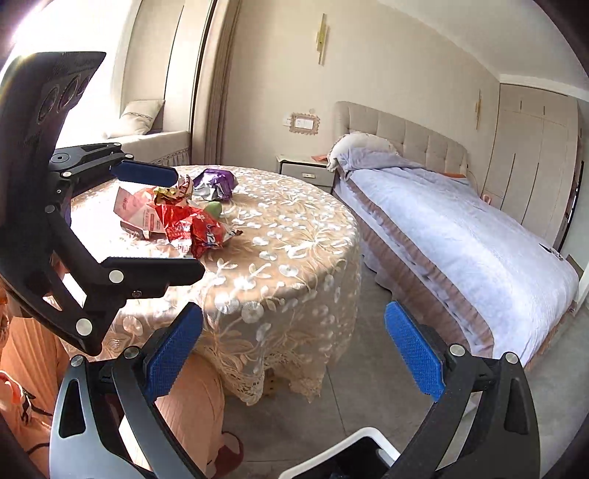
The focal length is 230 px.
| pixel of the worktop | (279,258) |
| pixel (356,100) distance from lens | 1.849m |
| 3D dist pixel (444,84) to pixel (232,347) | 3.144m |
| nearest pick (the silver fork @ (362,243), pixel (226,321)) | no silver fork in view |
